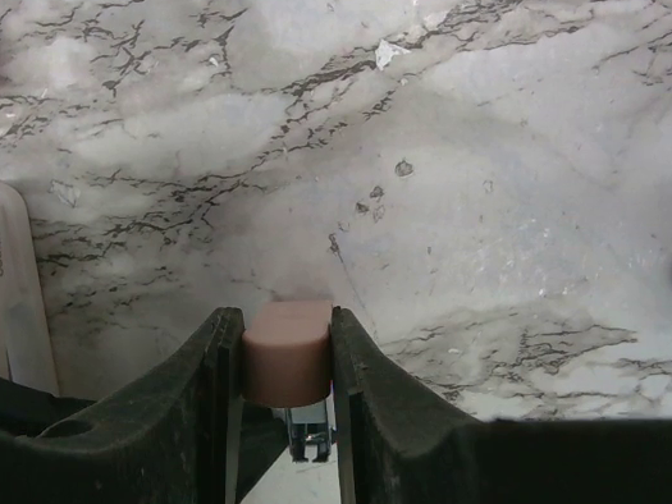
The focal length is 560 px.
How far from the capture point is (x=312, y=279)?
0.200 meters

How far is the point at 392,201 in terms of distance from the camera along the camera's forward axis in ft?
0.626

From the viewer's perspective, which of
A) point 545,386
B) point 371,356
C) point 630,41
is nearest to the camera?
point 371,356

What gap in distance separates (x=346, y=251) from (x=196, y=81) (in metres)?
0.077

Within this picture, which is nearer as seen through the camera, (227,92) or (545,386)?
(227,92)

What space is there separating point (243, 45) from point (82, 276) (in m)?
0.104

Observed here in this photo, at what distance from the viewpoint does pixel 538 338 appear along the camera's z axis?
0.202 m

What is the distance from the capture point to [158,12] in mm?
177

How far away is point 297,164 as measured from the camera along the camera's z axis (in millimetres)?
189

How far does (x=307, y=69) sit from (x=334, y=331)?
0.096 metres

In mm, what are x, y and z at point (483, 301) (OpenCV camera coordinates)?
(52, 17, 199)

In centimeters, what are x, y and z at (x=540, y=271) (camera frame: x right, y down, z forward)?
(7.0, 0.7, 19.5)

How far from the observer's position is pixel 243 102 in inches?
7.25

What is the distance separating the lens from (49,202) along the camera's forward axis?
19.6 cm

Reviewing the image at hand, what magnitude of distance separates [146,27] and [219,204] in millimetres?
63

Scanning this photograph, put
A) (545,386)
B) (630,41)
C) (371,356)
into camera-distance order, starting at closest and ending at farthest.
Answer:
(371,356) → (630,41) → (545,386)

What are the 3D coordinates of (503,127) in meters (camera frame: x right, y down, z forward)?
(0.054, -0.041, 0.183)

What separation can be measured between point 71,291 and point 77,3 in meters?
0.102

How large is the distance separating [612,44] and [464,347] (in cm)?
11.0

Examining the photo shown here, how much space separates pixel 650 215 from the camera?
18.9 centimetres

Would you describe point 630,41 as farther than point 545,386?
No

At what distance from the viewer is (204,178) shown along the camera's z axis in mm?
191
